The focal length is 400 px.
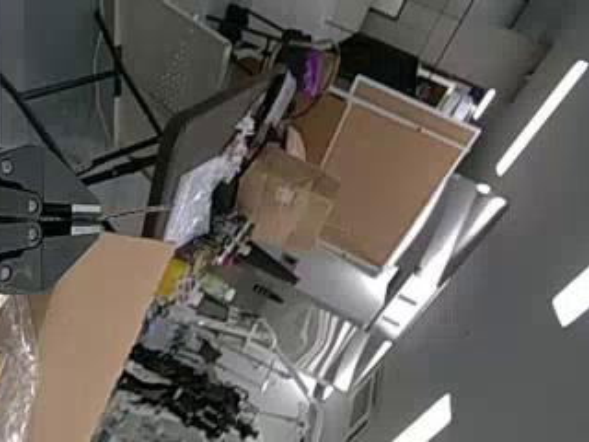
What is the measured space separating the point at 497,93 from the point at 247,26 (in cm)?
426.0

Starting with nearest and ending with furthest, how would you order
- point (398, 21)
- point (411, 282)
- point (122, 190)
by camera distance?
point (122, 190)
point (411, 282)
point (398, 21)

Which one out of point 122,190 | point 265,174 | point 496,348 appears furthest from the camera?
point 496,348

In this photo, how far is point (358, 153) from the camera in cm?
301.1

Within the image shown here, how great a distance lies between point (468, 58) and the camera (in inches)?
206.53

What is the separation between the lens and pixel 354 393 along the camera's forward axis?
554.5 cm

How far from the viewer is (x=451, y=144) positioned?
2.805m

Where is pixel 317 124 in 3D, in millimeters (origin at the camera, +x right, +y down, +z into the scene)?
(163, -718, 2979)

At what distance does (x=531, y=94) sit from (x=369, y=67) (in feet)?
6.899

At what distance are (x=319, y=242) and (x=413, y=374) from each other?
192.6 centimetres

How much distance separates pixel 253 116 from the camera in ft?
3.823

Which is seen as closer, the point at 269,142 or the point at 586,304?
the point at 269,142

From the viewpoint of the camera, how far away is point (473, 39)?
512.5cm

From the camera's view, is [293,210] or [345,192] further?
[345,192]

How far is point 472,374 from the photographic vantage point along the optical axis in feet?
10.806

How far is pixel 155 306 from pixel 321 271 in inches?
163.85

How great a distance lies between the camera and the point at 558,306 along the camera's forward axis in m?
2.634

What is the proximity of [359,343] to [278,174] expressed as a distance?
4.547m

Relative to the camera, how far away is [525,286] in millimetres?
3232

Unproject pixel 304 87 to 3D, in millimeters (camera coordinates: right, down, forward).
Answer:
(59, -859, 2568)

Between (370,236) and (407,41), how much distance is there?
3.267m

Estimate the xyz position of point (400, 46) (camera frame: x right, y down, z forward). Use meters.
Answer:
(1.379, -2.295, 5.351)
